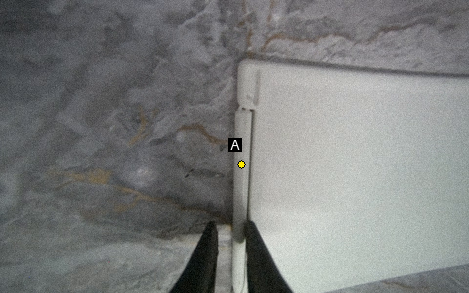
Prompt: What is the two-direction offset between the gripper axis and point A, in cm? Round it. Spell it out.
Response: One centimetre to the right, four centimetres up

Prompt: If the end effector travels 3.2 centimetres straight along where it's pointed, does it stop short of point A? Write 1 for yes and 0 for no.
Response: 0

